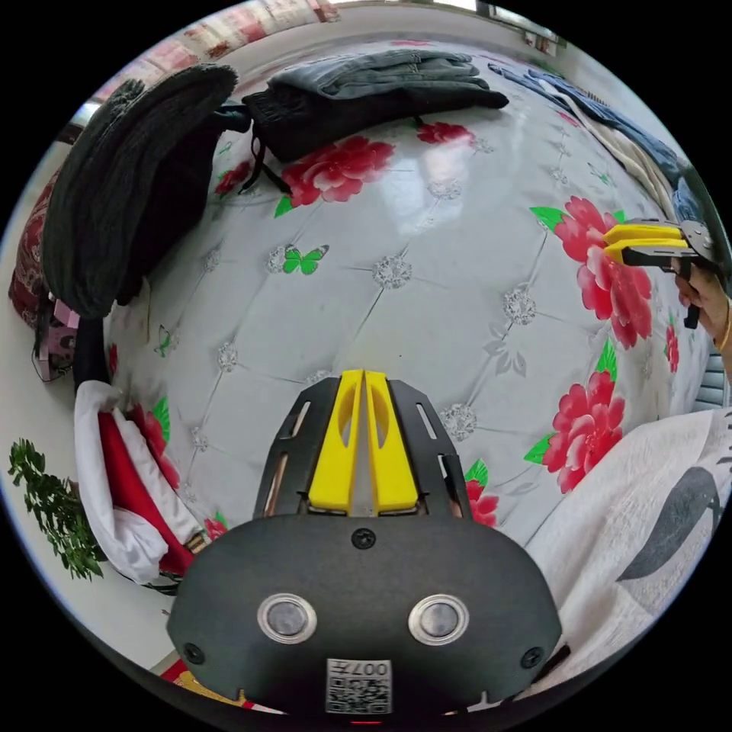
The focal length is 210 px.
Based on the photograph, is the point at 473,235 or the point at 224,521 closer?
the point at 473,235

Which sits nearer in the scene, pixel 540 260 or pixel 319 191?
pixel 540 260

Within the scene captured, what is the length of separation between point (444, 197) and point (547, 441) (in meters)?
0.230

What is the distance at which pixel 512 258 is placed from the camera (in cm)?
14.0

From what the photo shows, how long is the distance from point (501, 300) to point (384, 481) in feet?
0.507

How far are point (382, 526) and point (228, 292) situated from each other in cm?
23.1

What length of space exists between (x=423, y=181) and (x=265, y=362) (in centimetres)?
22.3

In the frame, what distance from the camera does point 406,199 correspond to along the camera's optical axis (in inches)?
6.07

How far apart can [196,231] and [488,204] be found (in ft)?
1.133

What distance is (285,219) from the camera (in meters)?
0.172

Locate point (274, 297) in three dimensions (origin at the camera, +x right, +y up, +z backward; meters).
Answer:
(-0.082, 0.066, -0.173)

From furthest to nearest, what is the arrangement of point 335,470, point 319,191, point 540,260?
point 319,191 > point 540,260 > point 335,470

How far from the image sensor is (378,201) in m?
0.158

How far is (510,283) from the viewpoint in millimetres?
141

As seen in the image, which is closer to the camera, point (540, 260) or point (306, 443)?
point (306, 443)

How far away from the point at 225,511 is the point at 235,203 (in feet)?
1.220

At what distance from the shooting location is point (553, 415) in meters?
0.135

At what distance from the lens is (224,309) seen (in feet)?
0.597

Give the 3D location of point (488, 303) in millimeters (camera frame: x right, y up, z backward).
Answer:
(92, 52, -145)

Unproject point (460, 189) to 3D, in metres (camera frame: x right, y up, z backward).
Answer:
(0.087, 0.170, -0.146)

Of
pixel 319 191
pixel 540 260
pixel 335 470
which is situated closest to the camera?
pixel 335 470

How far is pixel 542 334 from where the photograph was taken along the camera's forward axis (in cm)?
13.6

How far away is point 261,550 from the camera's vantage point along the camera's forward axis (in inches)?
1.58
